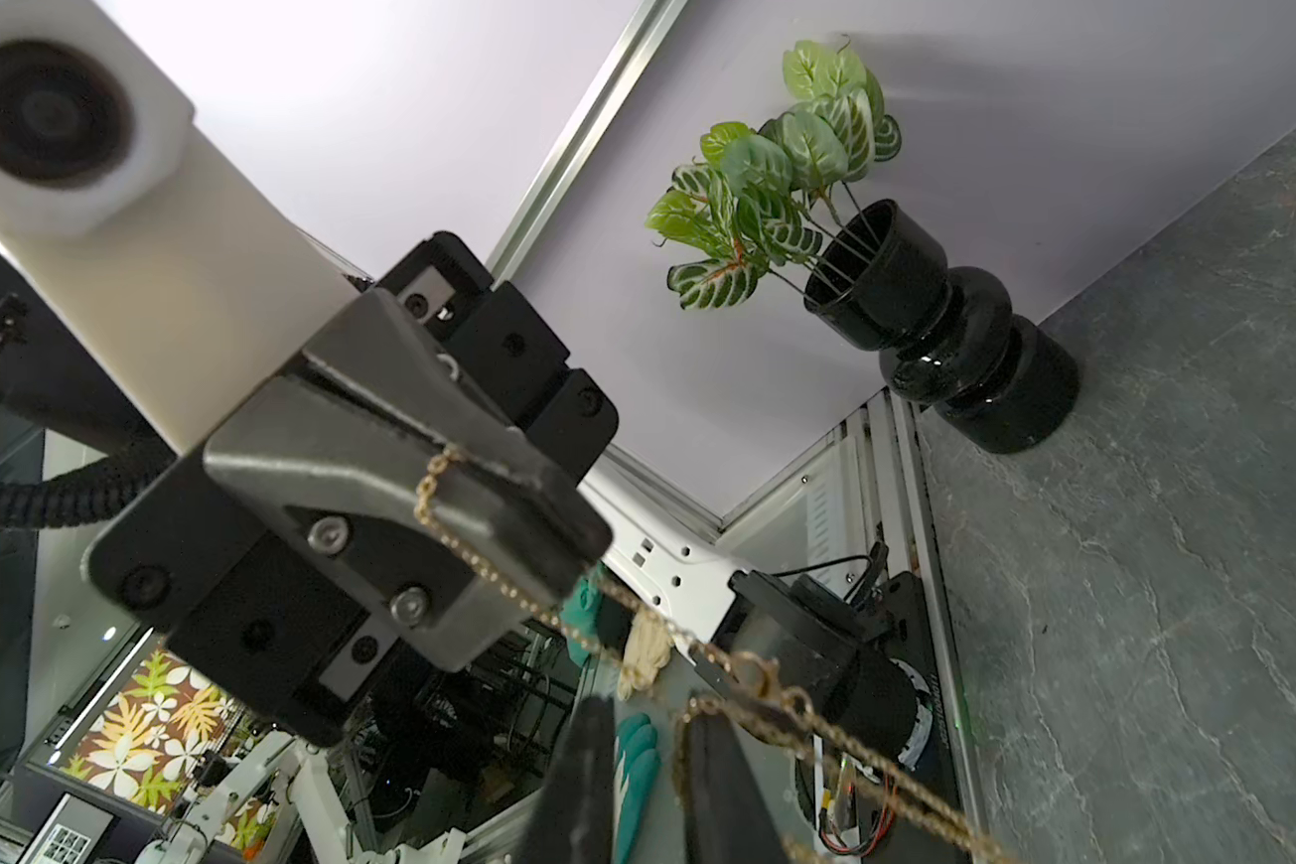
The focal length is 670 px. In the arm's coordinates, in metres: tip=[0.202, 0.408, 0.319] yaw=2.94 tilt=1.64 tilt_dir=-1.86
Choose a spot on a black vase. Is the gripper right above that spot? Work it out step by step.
Black vase: pixel (970, 359)
Spot straight below the gripper: below the image
Error right in the image ≈ 0.065 m
Error up in the image ≈ 0.351 m
Image right, in the arm's axes = (cos(yaw), sin(yaw)) = (cos(2.94), sin(2.94)) = (-0.980, 0.200)
Image up, in the arm's axes = (-sin(yaw), cos(yaw)) = (-0.200, -0.980)
Move = error right * image right + error up * image up = 0.065 * (-0.980, 0.200) + 0.351 * (-0.200, -0.980) = (-0.134, -0.331) m
Goal = tip + move = (0.202, 0.408) + (-0.134, -0.331) = (0.068, 0.077) m
Distance to move = sqrt((-0.134)^2 + (-0.331)^2) = 0.357 m
Lined up (within 0.02 m)? 0.357 >= 0.02, so no
